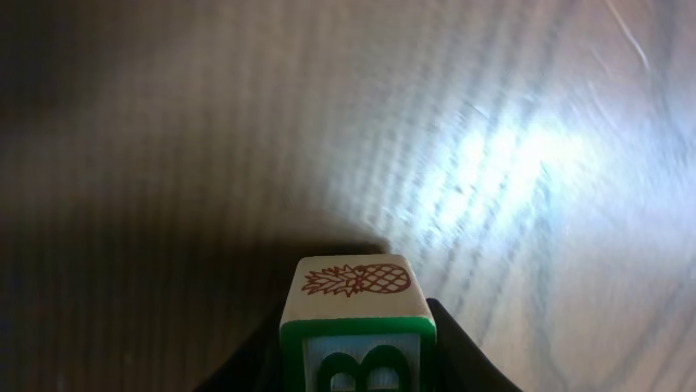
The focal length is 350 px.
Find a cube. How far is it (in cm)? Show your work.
Location: (359, 332)
Endpoints: (281, 323), (434, 323)
Span in the image = 434 − 281 = 153 px
True span ≈ 3.1 cm
Depth = focal length × true span / span in the image = 350 × 3.1 / 153 = 7.1 cm
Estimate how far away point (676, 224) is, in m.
0.119
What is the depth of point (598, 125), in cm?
10.5
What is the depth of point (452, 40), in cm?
9.1
